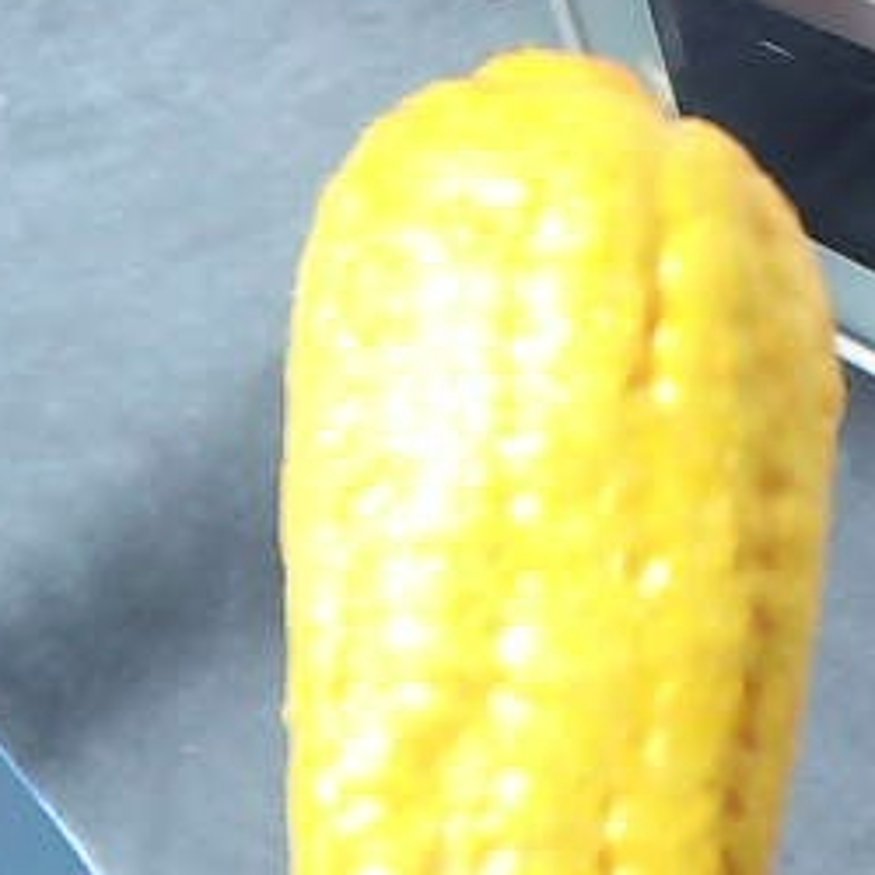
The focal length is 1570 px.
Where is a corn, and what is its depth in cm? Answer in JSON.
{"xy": [565, 376], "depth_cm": 9.8}
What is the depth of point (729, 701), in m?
0.101
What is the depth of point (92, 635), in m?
0.529
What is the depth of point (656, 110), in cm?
10.7
